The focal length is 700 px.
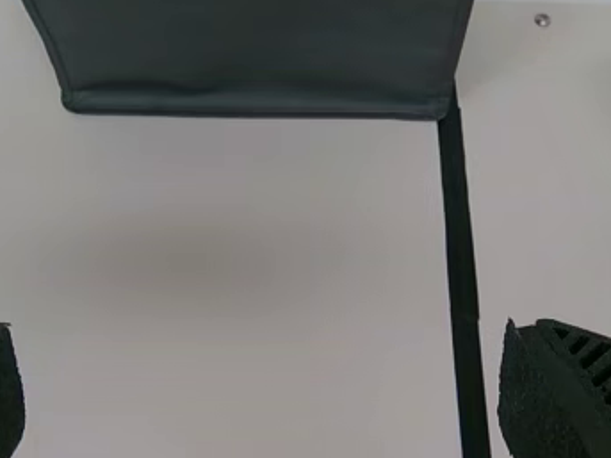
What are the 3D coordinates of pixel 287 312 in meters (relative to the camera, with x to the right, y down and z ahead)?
(-0.012, 0.057, 0.468)

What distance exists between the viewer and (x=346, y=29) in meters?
0.484

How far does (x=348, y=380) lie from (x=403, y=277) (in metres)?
0.084

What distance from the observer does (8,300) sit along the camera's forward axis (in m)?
0.472

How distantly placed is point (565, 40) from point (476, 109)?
0.364ft

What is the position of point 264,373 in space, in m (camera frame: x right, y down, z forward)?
(-0.026, 0.093, 0.446)

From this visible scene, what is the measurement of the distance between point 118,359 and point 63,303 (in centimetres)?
5.7

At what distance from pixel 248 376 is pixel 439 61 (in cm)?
25.7

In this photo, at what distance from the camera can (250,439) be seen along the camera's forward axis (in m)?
0.424

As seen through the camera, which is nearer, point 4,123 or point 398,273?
point 398,273

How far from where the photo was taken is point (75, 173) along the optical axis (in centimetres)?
52.3

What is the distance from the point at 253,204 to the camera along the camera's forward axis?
510mm

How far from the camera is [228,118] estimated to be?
1.801 ft

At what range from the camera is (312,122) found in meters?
0.548

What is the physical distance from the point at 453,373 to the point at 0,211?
1.108 feet

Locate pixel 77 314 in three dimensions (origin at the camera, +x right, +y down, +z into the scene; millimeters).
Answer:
(-153, 58, 466)

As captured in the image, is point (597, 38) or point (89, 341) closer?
point (89, 341)

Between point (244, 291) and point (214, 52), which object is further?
point (214, 52)

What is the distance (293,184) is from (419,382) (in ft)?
0.564

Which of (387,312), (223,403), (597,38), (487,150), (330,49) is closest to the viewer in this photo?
(223,403)

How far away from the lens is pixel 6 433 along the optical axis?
0.348 ft

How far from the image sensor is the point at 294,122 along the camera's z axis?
21.56 inches

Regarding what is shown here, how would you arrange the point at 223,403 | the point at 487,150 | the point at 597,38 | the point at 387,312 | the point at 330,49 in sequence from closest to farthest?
the point at 223,403, the point at 387,312, the point at 330,49, the point at 487,150, the point at 597,38
